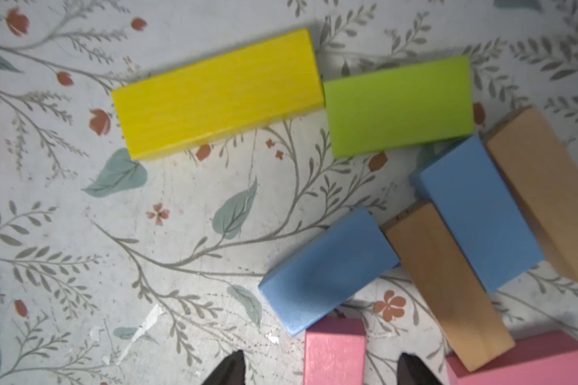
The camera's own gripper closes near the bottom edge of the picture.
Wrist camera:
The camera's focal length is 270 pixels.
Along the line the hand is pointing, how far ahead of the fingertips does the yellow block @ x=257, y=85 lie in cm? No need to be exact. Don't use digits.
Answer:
Six centimetres.
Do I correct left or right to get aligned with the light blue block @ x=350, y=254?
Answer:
Right.
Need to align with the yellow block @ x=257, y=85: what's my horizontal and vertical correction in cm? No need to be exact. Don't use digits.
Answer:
Left: three centimetres, then up: eight centimetres.
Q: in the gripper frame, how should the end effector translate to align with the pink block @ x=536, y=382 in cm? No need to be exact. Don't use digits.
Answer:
Right: ten centimetres, then down: three centimetres.
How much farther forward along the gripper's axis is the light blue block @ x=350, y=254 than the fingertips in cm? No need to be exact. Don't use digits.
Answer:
Four centimetres.
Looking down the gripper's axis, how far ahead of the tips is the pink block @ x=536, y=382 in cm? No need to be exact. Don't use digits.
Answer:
Two centimetres.
